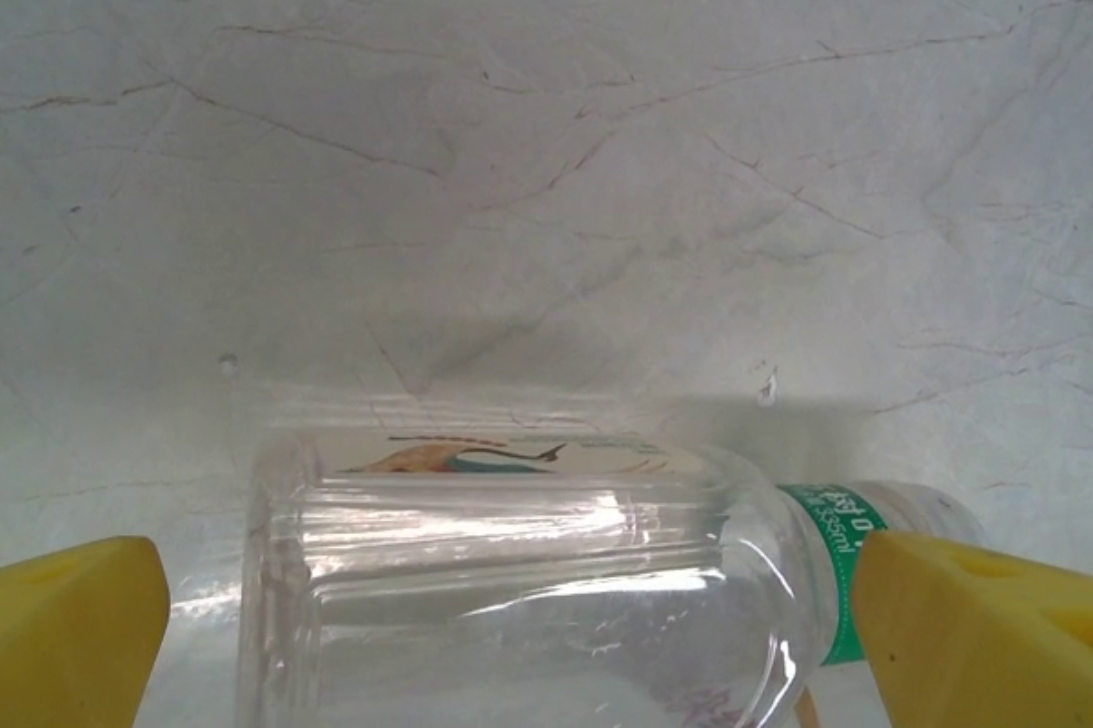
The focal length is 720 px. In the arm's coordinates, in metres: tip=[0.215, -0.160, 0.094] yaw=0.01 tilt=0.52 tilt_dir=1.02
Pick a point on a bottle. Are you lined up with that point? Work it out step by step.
Bottle: at (462, 600)
Where the gripper would land: (448, 497)
Error right in the picture ≈ 0.002 m
Error up in the picture ≈ -0.018 m
Picture right, in the arm's axes = (cos(yaw), sin(yaw)) = (cos(0.01), sin(0.01)) = (1.000, 0.010)
Picture up, in the arm's axes = (-sin(yaw), cos(yaw)) = (-0.010, 1.000)
Move = error right · picture right + error up · picture up = 0.002 · (1.000, 0.010) + (-0.018) · (-0.010, 1.000) = (0.002, -0.018) m
New position = tip + move = (0.215, -0.160) + (0.002, -0.018) = (0.217, -0.178) m
Distance to move = √(0.002² + (-0.018)²) = 0.018 m
Lined up (within 0.02 m)? 0.018 < 0.02, so yes
